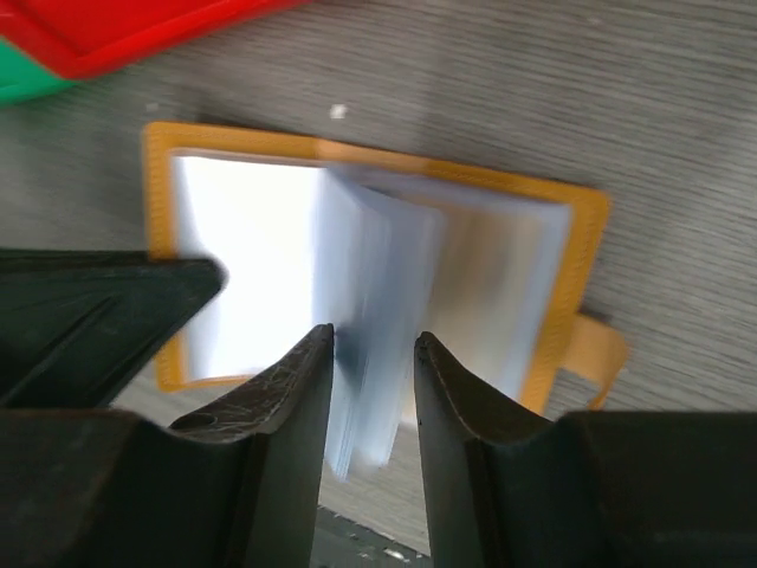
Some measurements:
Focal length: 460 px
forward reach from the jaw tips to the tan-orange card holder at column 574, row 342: 0.2 inches
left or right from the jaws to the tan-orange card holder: Right
